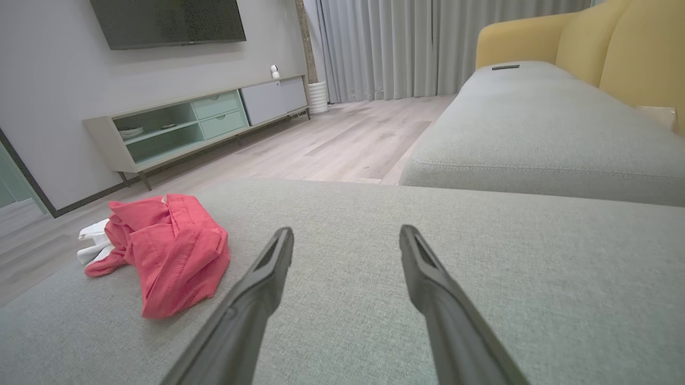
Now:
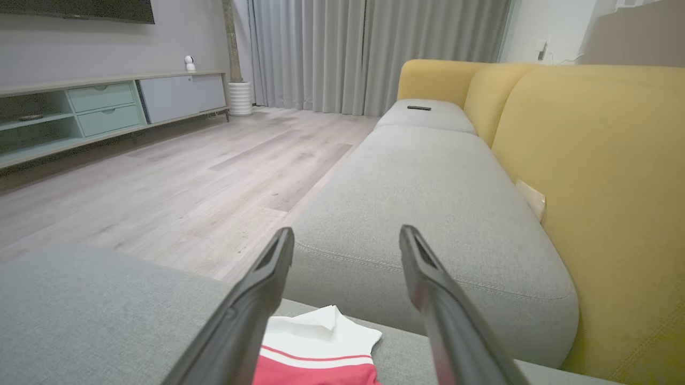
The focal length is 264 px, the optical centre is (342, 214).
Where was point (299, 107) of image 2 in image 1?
[371, 98]
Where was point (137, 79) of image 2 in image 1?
[239, 88]
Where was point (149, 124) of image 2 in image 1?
[250, 126]
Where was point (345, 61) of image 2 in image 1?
[415, 43]
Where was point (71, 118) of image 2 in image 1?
[196, 125]
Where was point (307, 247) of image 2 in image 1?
[432, 164]
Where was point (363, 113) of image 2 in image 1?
[436, 93]
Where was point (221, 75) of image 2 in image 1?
[302, 77]
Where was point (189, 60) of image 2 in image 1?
[274, 68]
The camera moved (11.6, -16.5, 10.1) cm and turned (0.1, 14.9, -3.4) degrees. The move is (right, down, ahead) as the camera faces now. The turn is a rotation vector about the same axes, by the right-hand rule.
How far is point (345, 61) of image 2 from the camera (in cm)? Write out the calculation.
In image 1: (415, 43)
Lens distortion: small
Without the rotation = (415, 43) rotated by (-0.1, -14.9, 3.4) degrees = (354, 53)
Disparity in x = 354 - 345 = 9 px, too small to triangulate
Estimated depth ≈ 324.2 cm
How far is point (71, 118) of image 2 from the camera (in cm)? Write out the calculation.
In image 1: (196, 125)
Lens distortion: too large to triangulate
Estimated depth ≈ 152.7 cm
